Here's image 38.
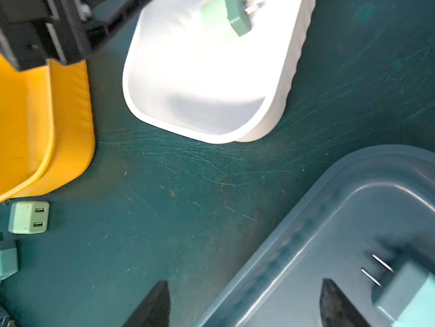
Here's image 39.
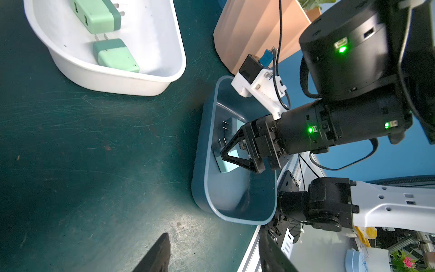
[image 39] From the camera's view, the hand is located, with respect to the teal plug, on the right.
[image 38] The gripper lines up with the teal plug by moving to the right.
